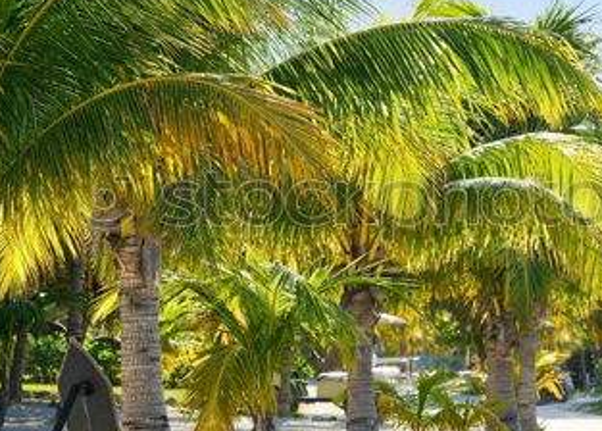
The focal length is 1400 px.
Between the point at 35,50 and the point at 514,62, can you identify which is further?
the point at 514,62

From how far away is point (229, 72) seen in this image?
11.1m

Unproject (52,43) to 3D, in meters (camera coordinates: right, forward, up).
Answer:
(-1.65, 9.39, 1.15)

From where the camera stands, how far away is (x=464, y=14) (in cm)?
1474

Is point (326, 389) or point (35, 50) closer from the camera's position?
point (35, 50)

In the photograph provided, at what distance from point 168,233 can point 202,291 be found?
96 centimetres

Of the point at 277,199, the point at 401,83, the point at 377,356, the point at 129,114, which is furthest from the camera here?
the point at 377,356

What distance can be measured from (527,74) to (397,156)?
1.62 meters

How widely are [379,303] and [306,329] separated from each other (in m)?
3.47

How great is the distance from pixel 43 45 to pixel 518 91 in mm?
4525

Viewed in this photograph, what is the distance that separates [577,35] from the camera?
855 inches

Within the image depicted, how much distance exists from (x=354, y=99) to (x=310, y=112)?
272 cm

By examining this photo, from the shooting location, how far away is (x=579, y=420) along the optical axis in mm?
38852

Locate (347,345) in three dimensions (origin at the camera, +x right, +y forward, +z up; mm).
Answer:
(453, 13714, -1271)

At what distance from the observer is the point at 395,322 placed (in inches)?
763

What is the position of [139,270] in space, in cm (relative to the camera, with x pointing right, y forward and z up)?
(-137, 1195, -46)

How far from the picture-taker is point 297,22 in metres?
11.4

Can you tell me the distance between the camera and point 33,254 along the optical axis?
42.1 ft

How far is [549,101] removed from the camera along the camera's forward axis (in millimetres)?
12018

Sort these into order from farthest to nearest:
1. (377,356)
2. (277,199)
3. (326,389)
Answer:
(377,356) > (326,389) > (277,199)

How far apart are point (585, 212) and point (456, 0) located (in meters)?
2.72

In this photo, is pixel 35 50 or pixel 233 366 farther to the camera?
pixel 233 366

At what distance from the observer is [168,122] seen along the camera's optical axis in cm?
907
